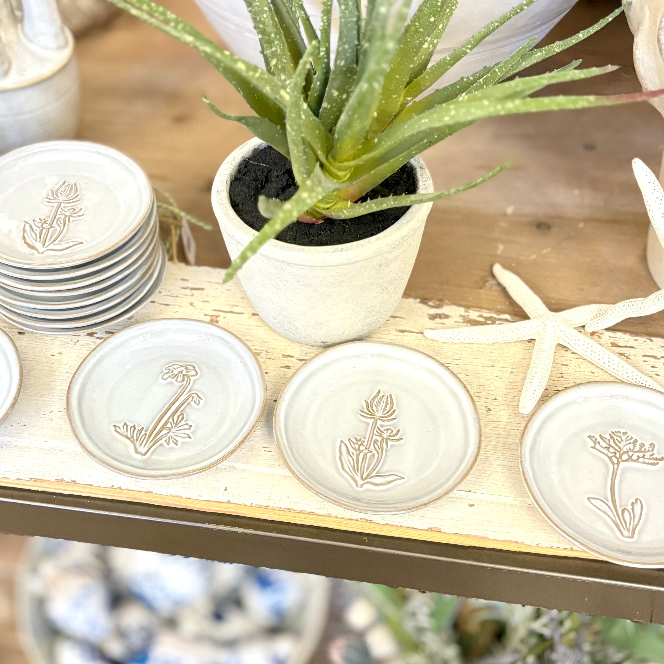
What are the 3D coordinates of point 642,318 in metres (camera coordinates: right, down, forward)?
(0.23, -0.01, 0.63)

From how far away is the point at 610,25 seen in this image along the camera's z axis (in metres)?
0.70

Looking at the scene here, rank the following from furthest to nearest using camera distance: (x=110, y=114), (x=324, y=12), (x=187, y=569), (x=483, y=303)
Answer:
(x=187, y=569) → (x=110, y=114) → (x=483, y=303) → (x=324, y=12)

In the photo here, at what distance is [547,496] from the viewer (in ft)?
1.65

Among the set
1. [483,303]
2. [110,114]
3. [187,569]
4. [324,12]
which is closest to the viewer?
[324,12]

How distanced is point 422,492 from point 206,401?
154mm

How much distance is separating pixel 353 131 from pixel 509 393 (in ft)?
0.73

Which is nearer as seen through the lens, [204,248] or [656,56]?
[656,56]

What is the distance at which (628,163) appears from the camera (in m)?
0.75

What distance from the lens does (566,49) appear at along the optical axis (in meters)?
0.63

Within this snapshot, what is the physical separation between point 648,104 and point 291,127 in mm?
475

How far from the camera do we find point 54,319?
0.57m

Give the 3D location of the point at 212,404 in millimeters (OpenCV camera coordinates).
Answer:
(-79, 48, 545)

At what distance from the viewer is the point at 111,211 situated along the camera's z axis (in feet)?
1.91

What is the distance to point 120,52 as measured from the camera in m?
0.85

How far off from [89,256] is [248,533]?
208 millimetres

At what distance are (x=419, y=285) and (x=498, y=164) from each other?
16 centimetres

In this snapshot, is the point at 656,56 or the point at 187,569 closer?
the point at 656,56

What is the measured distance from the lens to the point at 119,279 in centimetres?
57

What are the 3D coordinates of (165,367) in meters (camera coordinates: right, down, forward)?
(-0.12, 0.02, 0.56)

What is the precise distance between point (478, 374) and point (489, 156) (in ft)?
0.83

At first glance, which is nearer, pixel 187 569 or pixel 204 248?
pixel 204 248

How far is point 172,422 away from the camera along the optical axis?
535mm
